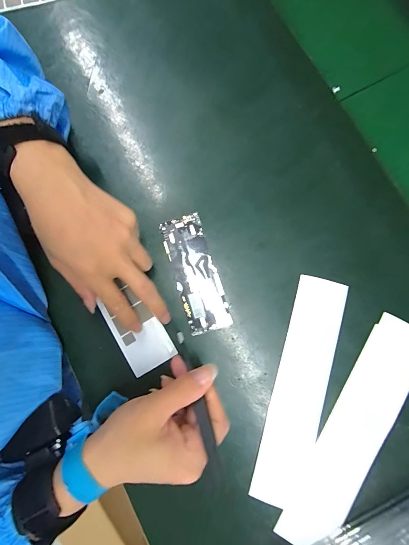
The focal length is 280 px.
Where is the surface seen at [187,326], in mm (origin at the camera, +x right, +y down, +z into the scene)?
(-19, 55, 284)

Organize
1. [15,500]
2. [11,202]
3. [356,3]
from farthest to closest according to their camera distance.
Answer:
[356,3] → [11,202] → [15,500]

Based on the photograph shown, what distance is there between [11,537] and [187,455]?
14.4 centimetres

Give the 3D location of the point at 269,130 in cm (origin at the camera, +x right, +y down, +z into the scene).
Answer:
(7.1, -16.1, 32.2)

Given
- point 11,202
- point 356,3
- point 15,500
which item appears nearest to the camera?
point 15,500

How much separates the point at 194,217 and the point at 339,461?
0.900 ft

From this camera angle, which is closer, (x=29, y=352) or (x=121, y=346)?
(x=29, y=352)

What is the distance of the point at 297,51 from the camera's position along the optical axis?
0.337 m

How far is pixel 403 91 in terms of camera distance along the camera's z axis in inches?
13.19

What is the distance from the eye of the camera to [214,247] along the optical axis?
0.975 feet

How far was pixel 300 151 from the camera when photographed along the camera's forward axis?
311 mm

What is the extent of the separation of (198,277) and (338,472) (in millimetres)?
225

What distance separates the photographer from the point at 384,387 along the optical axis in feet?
0.908

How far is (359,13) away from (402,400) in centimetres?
43.5

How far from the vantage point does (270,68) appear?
0.336 meters

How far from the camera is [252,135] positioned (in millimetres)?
324

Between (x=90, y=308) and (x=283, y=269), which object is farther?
(x=283, y=269)

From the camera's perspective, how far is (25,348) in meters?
0.226

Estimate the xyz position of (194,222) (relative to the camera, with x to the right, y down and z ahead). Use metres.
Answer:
(-0.012, -0.053, 0.299)

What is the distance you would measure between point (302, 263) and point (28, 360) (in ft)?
0.890

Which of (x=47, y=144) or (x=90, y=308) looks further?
(x=90, y=308)

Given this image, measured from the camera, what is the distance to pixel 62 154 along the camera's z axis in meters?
0.224

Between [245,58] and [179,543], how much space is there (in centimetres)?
52.4
